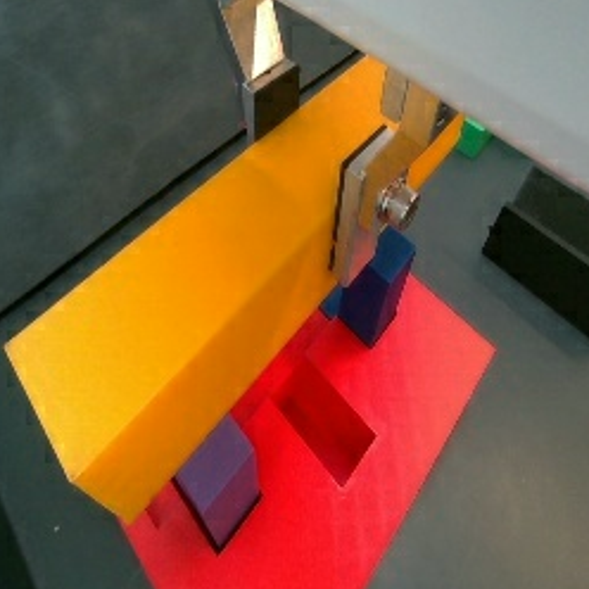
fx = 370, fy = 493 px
For this image, determine the depth of the spot at column 488, row 295.
A: 0.354 metres B: 0.235 metres
A
How far is the spot at column 269, row 8 away from the spot at column 41, row 324?
A: 0.031 metres B: 0.056 metres C: 0.017 metres D: 0.102 metres
D
How far is it from the spot at column 564, row 564 over to the spot at column 488, row 295?
A: 0.169 metres B: 0.085 metres C: 0.120 metres
A
What's the camera's distance to the spot at column 148, row 338?
A: 0.015 metres B: 0.028 metres C: 0.094 metres D: 0.052 metres
C
